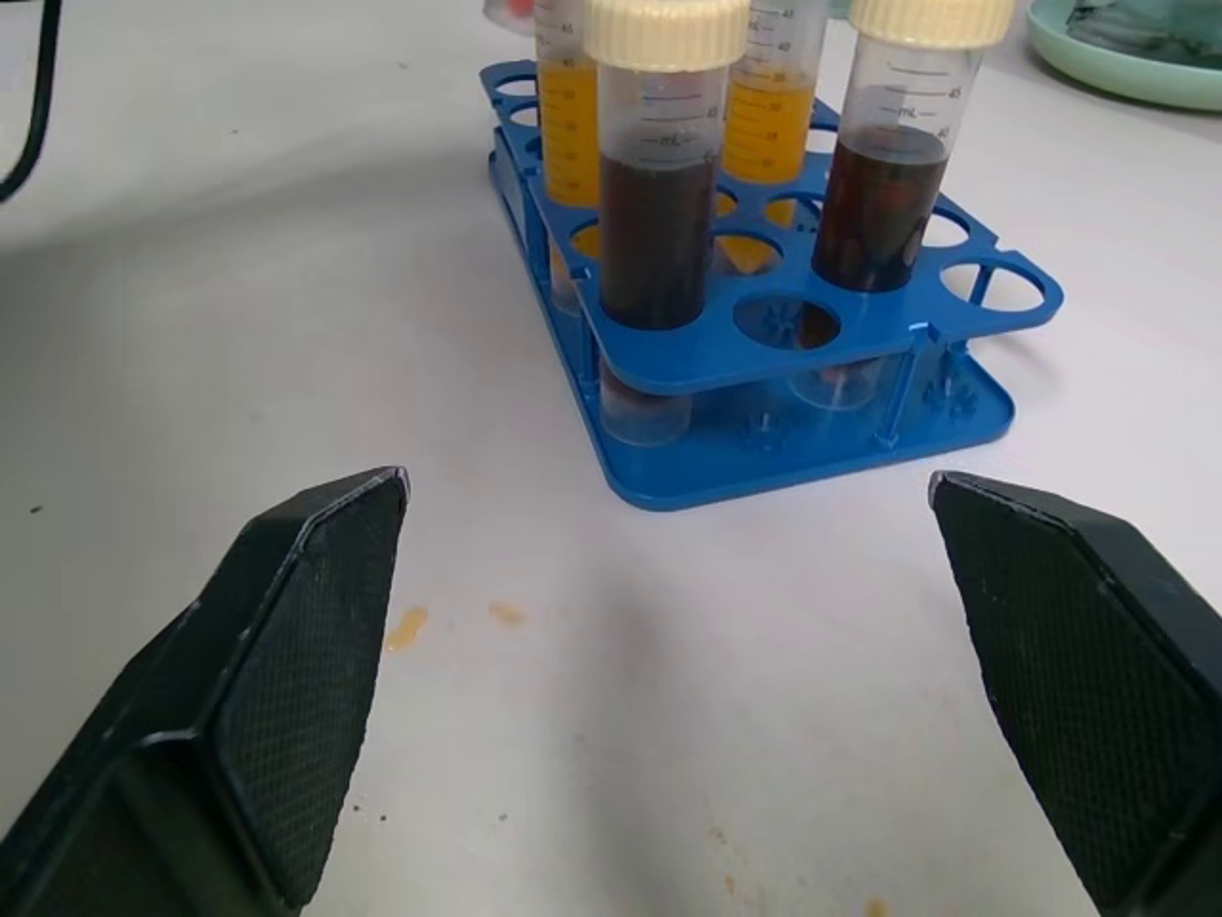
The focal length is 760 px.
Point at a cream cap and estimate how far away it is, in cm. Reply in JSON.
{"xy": [655, 37], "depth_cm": 14.4}
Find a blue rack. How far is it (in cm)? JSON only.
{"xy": [757, 438], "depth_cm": 21.7}
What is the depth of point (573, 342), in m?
0.252
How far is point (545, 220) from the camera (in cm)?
22.9
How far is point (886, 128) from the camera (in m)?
0.175
